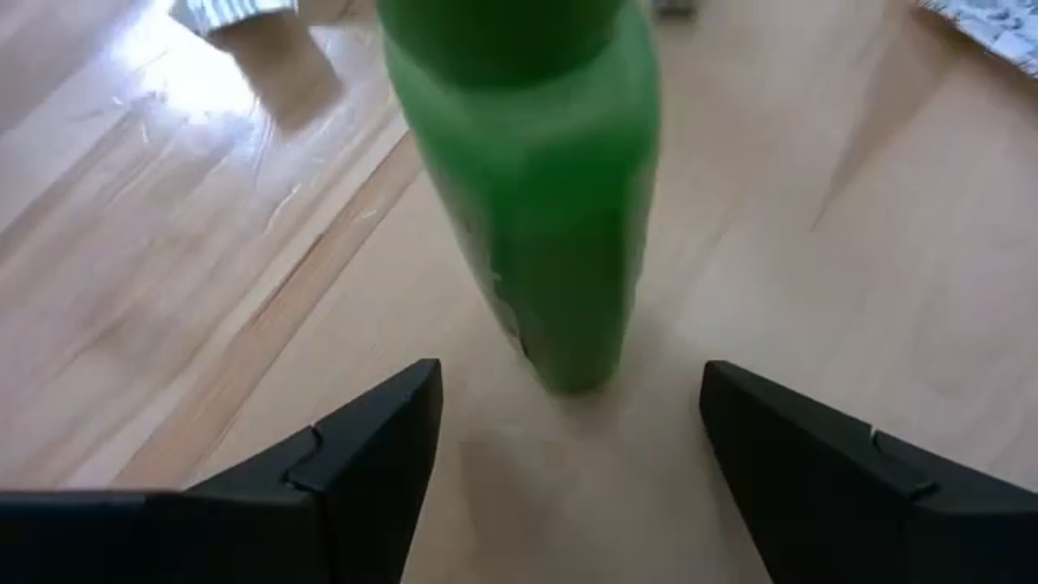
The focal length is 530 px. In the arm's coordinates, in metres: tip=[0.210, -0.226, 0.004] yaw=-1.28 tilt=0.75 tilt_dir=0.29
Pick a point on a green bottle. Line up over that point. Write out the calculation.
Green bottle: pixel (527, 180)
Where the gripper would land: (570, 387)
Offset right in the image ≈ -0.009 m
Offset up in the image ≈ 0.005 m
Image right, in the arm's axes = (cos(yaw), sin(yaw)) = (cos(-1.28), sin(-1.28)) = (0.287, -0.958)
Image up, in the arm's axes = (-sin(yaw), cos(yaw)) = (0.958, 0.287)
Move = offset right × image right + offset up × image up = -0.009 × (0.287, -0.958) + 0.005 × (0.958, 0.287) = (0.002, 0.010) m
Goal = tip + move = (0.210, -0.226) + (0.002, 0.010) = (0.212, -0.216) m
Length of the move = √(0.002² + 0.010²) = 0.010 m
Lined up already (within 0.02 m)? 0.010 < 0.02, so yes
